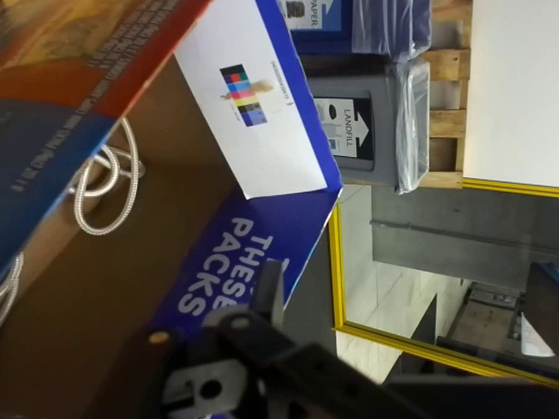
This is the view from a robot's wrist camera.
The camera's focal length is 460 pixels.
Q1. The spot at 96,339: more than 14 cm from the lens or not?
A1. yes

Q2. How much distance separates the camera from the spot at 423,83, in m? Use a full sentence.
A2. From the viewpoint of this photo, the spot at 423,83 is 2.003 m away.

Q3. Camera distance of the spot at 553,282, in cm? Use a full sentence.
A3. Seen from the camera, the spot at 553,282 lies at a depth of 13.5 cm.

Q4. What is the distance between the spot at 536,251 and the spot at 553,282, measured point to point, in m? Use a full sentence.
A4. The spot at 553,282 lies at a distance from the spot at 536,251 of about 3.469 m.

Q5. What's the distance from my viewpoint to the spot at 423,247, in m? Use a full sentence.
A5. The spot at 423,247 is at a depth of 3.657 m.

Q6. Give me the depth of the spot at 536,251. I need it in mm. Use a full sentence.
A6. The spot at 536,251 sits 3112 mm from the camera.

